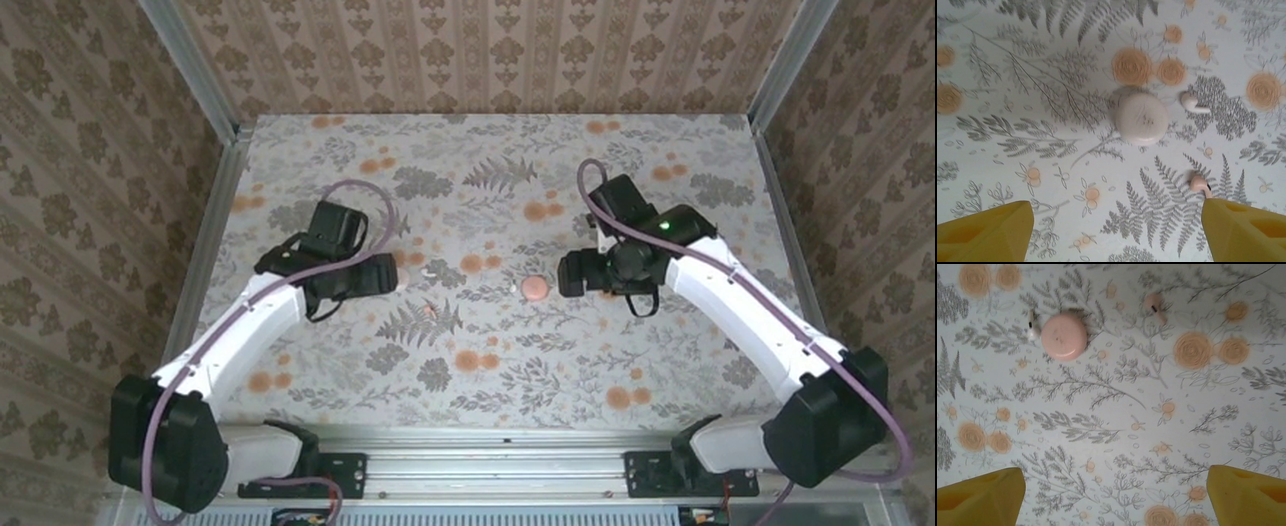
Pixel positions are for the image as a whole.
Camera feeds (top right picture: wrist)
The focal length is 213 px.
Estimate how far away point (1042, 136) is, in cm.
20.0
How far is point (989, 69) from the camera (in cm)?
19.6
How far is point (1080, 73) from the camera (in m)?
0.206
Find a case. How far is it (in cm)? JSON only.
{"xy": [1141, 117], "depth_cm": 19.0}
